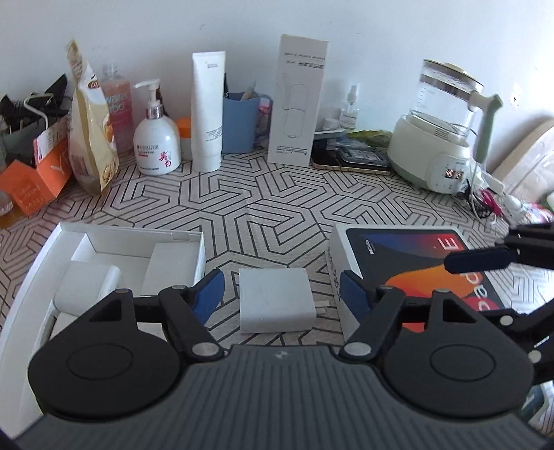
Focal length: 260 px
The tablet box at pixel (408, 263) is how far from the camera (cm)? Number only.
22
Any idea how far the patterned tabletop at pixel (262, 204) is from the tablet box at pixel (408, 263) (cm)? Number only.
20
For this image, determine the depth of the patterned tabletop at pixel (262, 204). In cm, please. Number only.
34
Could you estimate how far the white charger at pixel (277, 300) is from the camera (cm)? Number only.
19
